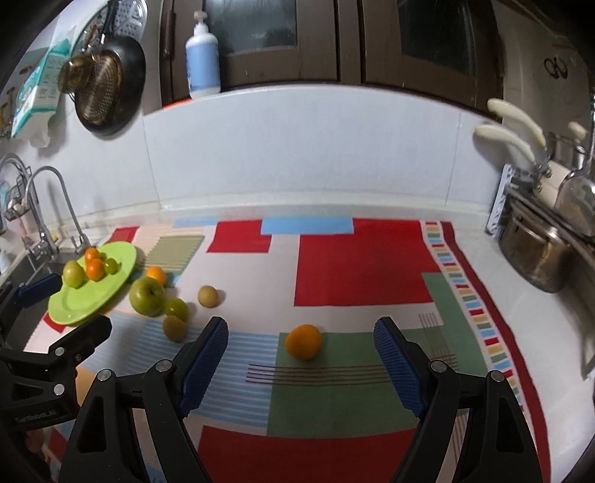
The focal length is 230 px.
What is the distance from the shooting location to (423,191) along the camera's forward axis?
379 millimetres

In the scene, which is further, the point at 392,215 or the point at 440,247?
the point at 392,215

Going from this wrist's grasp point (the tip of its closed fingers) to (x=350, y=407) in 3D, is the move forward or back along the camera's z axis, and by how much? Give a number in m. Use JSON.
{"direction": "forward", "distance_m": 0.033}

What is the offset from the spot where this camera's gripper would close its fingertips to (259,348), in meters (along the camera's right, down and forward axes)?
(-0.043, 0.057, 0.086)

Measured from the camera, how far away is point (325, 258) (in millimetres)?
331

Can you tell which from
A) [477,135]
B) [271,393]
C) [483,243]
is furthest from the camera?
[483,243]

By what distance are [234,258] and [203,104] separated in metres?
0.27

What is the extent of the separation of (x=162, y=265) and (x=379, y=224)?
0.37 meters

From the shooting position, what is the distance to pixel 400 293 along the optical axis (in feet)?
0.88

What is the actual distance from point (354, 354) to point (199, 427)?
0.16 meters

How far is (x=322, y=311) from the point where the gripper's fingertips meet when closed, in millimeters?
129

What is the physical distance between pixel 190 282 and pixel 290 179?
0.772ft

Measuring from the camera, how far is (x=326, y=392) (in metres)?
0.17

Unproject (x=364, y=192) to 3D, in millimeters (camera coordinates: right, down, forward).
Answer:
(114, -114, 392)

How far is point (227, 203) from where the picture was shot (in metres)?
0.41

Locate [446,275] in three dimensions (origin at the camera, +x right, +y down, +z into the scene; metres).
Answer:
(0.214, 0.029, 0.290)

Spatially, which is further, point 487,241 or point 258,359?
point 487,241

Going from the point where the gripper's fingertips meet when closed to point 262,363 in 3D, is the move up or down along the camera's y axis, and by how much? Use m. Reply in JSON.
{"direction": "down", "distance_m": 0.067}

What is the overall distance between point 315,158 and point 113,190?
0.47 metres

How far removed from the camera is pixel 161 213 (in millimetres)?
413

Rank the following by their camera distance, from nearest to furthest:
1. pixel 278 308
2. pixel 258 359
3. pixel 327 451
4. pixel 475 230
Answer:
pixel 327 451
pixel 258 359
pixel 278 308
pixel 475 230

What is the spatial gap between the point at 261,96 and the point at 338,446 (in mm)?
446

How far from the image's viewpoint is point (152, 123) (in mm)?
312

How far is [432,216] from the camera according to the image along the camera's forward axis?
0.39 metres

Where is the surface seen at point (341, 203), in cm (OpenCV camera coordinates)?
(7.1, -9.0, 38.8)

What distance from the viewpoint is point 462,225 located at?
1.288 ft

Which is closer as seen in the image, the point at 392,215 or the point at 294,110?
the point at 294,110
